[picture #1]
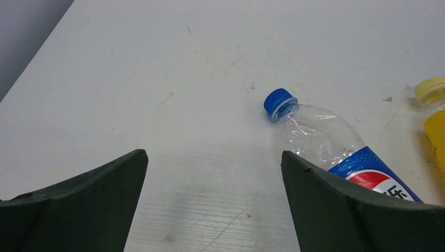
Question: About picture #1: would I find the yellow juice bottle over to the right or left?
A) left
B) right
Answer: B

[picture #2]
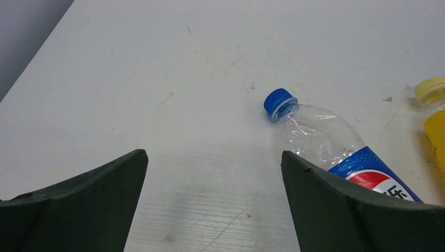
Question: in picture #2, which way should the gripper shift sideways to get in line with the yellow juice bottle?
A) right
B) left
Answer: A

